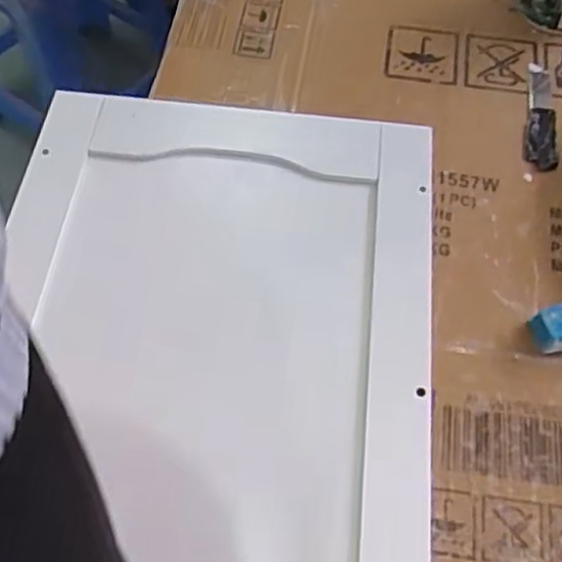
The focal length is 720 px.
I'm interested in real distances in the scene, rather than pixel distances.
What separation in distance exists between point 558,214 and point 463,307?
10.6 centimetres

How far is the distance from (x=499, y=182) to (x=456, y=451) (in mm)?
206

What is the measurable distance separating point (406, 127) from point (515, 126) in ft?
0.282

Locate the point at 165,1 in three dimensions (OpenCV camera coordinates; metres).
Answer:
(-0.243, -0.587, 1.505)

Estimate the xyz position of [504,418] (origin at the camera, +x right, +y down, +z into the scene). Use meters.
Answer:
(0.140, 0.086, 0.444)

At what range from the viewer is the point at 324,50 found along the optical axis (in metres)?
0.596

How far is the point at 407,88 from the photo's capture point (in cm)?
57.4

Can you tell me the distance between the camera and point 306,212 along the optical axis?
1.702 ft

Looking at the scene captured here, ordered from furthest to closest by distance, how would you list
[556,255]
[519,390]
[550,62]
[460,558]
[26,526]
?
[550,62], [556,255], [519,390], [460,558], [26,526]

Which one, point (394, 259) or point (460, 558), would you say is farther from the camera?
point (394, 259)

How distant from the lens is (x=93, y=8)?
153.4 cm

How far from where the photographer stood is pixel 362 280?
49.2cm

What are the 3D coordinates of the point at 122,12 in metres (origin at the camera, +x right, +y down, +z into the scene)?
(-0.339, -0.573, 1.535)

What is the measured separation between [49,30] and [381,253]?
96.8cm

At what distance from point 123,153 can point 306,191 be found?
14.1cm

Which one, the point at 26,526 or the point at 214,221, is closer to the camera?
the point at 26,526

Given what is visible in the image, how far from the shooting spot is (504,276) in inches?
19.31

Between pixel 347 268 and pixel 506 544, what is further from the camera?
pixel 347 268

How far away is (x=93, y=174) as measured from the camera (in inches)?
21.19

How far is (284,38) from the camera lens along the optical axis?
60.3cm

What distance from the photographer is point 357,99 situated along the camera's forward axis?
0.568 m

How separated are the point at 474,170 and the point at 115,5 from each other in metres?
1.218

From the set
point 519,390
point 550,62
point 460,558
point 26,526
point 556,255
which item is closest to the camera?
point 26,526
